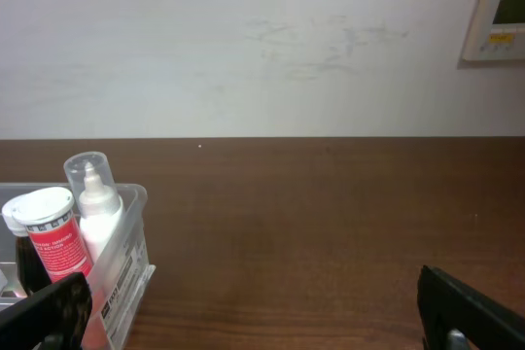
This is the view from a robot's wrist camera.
- Is the white cap seen at (98, 200) beyond where the jaws end up after a 210 millimeters advance along their pointing direction? Write 1 for yes and 0 for no.
= 0
- I need the approach-axis distance from the fingertips to the printed label seen at (54, 236). Report lengths in millimetres. A rough figure will do. Number only.
= 95
- How far left or right of the fingertips is the printed label seen at (54, 236)? Report lengths in millimetres. A rough figure will do. Number only. Use signs: + is right.
= -121
- left/right distance from the fingertips to the white cap seen at (98, 200)
Report lengths in millimetres. A rough figure will do. Number only. Count right as positive.
= -108
